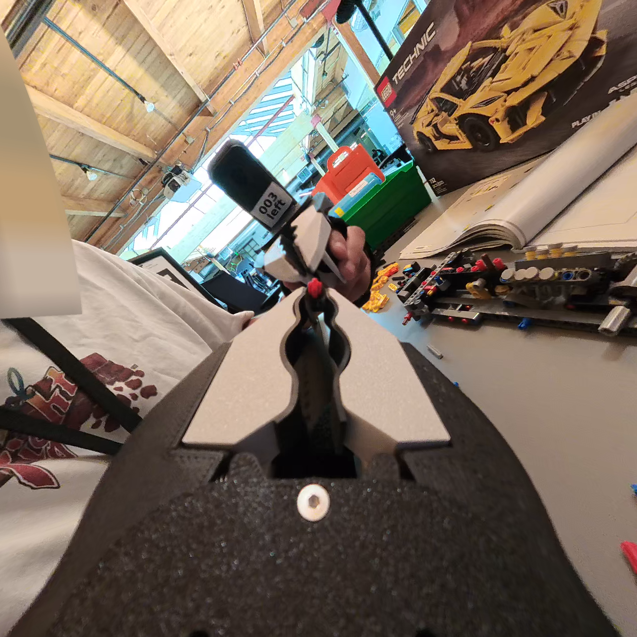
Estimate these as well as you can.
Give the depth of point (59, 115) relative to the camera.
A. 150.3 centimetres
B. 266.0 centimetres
B
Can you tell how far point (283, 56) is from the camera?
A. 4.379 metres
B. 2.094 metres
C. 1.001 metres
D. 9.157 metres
A
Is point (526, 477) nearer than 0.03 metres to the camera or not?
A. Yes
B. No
B
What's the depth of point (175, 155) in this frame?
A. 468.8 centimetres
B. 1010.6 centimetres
A
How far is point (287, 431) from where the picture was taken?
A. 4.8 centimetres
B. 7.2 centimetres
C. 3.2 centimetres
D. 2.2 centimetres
B
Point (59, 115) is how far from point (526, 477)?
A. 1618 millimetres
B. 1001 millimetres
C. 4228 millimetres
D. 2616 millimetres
C
